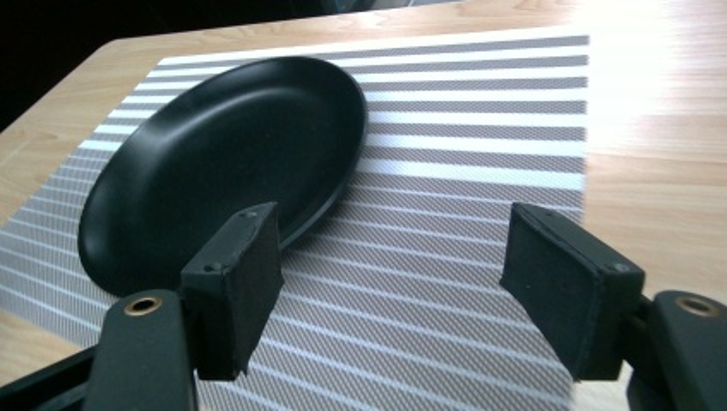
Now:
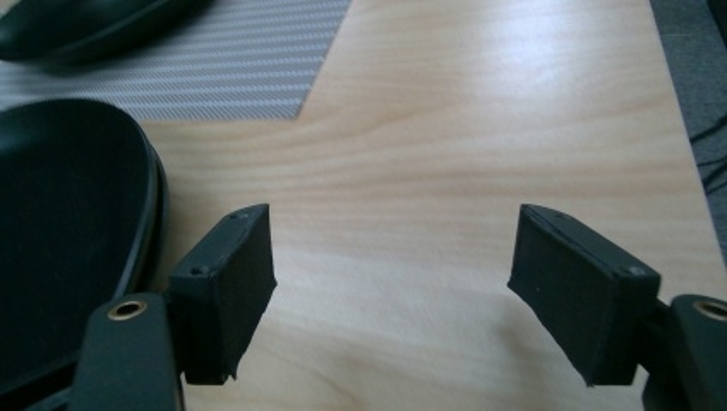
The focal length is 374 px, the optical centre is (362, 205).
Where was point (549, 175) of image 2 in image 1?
out of view
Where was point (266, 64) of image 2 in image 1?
[464, 373]
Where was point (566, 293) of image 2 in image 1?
on the gripper
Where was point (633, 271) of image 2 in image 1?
on the gripper
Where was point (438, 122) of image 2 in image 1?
out of view
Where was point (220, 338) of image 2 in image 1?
on the gripper
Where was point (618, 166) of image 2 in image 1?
out of view
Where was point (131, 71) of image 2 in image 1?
hidden
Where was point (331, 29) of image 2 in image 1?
hidden
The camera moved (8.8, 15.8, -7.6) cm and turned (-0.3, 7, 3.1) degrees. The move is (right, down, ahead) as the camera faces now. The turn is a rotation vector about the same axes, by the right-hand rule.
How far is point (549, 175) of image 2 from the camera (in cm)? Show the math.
In image 1: out of view, so can't triangulate
Estimated depth ≈ 14.5 cm
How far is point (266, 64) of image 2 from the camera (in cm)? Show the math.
In image 1: (464, 373)
Lens distortion: small
Corrected for the turn = (464, 373) rotated by (0.3, -7, -3.1) degrees = (425, 362)
Parallax in y = 362 - 64 = 298 px
Pixels from centre = 362 - 205 = 157 px
Depth = (focal length * move down - pixels from centre * move ahead) / parallax = (374 * 15.8 - 157 * (-7.6)) / 298 = (5909.2 - (-1193.2)) / 298 = 7102.4 / 298 = 23.8 cm
